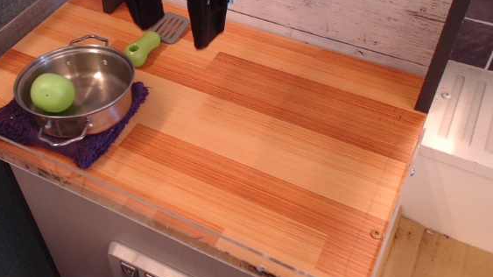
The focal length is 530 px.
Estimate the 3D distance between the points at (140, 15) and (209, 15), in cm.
6.8
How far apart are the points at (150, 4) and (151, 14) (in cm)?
0.9
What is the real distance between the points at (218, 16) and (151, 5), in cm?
5.7
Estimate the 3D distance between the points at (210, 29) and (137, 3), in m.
0.058
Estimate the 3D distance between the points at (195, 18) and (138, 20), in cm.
6.1
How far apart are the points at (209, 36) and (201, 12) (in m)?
0.023
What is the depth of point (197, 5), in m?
0.349
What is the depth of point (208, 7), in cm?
34.9
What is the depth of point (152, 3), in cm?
40.4
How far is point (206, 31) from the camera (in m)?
0.364
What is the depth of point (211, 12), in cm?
35.4
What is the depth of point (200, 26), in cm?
36.1
